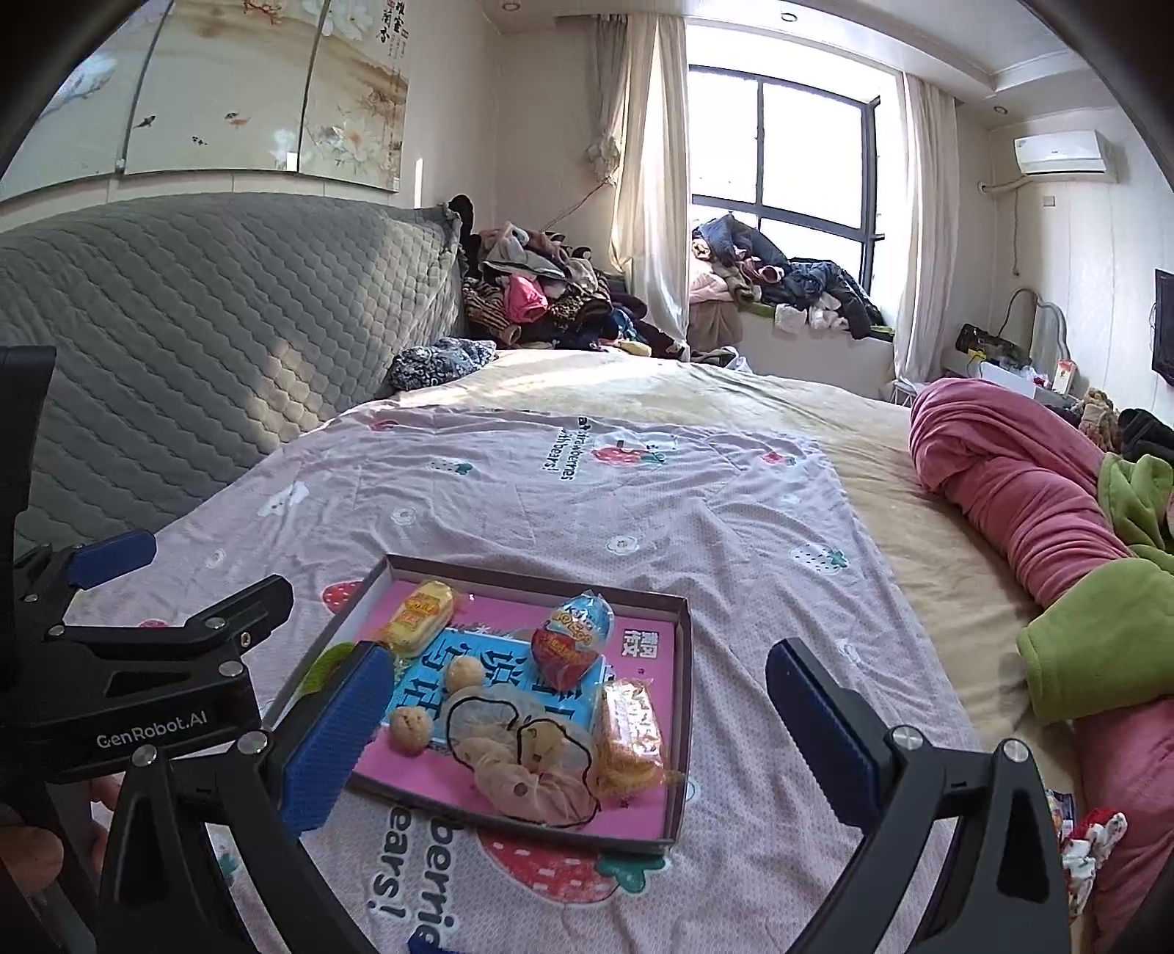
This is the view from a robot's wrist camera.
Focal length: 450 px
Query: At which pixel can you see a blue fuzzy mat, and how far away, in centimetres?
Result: not found
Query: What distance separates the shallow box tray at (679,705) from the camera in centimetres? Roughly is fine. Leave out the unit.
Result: 32
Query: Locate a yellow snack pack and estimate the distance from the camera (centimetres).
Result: (419,617), 37 centimetres
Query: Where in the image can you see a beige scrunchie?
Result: (529,764)
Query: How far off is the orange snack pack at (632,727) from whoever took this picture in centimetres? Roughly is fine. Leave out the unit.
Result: 28
